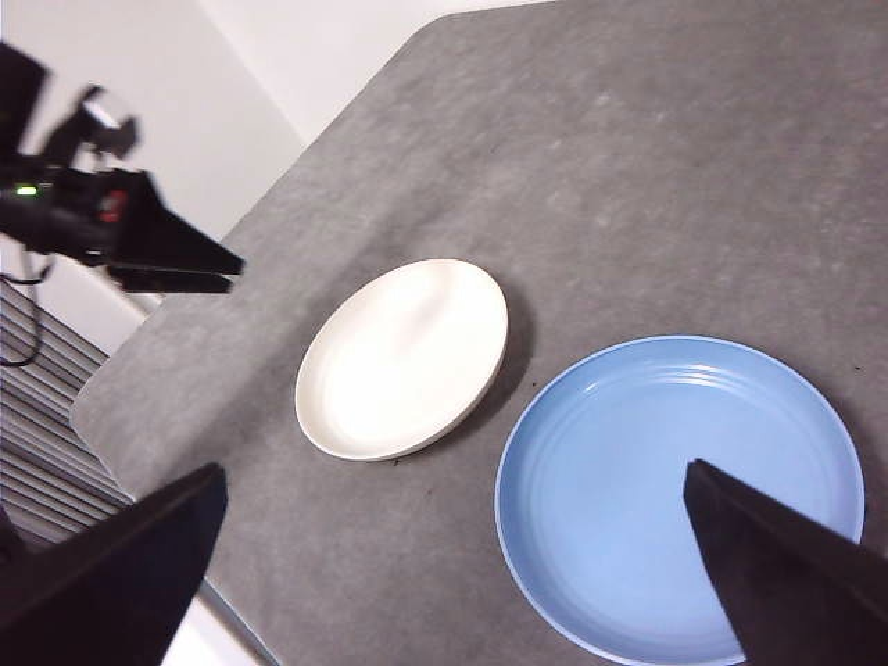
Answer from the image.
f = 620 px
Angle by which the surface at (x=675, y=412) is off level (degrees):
6
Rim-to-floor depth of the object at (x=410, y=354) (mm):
18
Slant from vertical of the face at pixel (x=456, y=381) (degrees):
86
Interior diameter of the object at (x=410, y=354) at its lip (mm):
188
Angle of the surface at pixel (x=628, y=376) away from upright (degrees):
58
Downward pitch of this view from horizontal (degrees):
43
